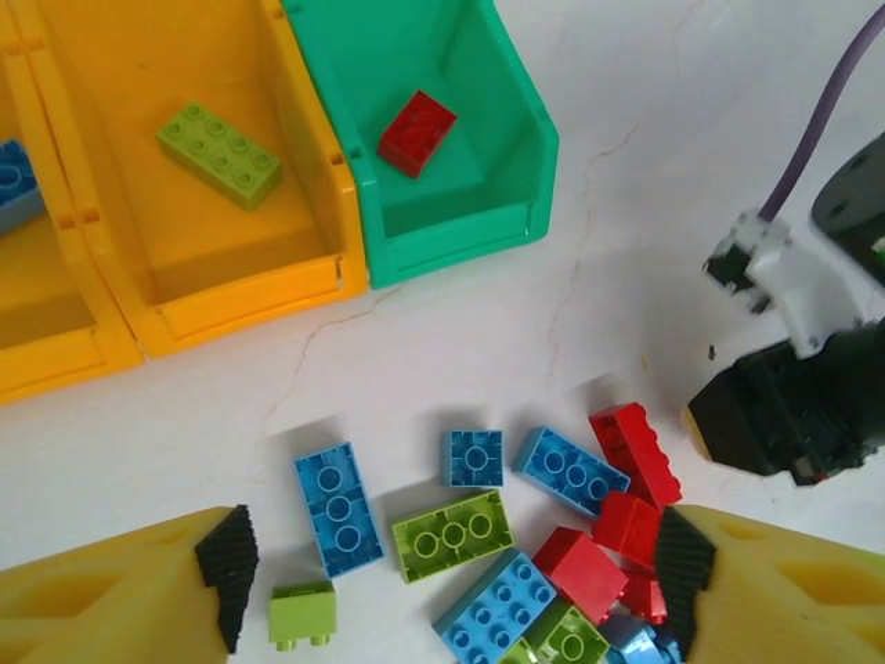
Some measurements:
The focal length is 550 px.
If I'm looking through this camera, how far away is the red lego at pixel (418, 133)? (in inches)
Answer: 13.7 inches.
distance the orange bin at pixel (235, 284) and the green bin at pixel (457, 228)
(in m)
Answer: 0.125 meters.
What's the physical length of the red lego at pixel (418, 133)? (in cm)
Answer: 5.2 centimeters.
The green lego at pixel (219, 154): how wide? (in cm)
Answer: 3.3 centimeters.
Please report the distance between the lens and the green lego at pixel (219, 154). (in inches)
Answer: 12.2 inches.
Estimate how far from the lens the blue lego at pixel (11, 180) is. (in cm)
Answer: 28.7 centimeters.
